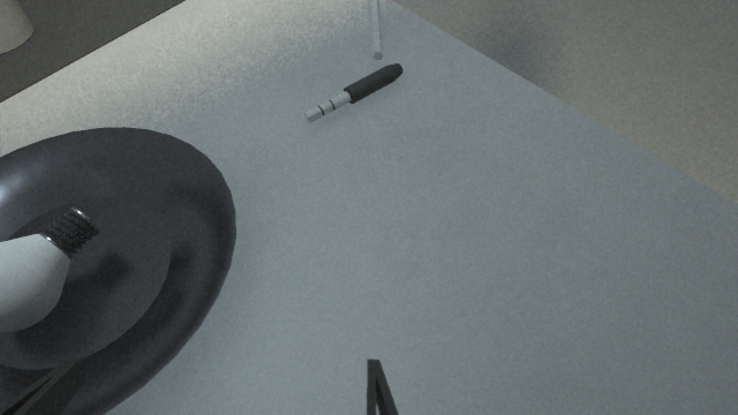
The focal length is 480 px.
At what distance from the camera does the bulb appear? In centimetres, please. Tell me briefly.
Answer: The camera depth at the bulb is 19.1 cm.
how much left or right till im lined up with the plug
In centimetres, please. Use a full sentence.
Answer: Centering the tool tip on the plug calls for a sideways translation of 3.7 cm right.
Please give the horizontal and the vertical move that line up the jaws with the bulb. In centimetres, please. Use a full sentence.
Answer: The gripper is lined up with the bulb once it moves 8.7 cm left and 0.7 cm up.
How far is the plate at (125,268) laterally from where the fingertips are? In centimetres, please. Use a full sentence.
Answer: Measured sideways from the fingers, the position of the plate is 6.8 cm left.
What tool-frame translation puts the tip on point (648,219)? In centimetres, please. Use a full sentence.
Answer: Expressed in the hand's own frame, the displacement to point (648,219) is 17.7 cm right, 1.1 cm up and 9.3 cm forward.
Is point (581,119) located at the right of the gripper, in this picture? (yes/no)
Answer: Yes
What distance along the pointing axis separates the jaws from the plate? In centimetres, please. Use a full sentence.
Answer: The approach-axis offset between the TCP and the plate is 7.6 cm.
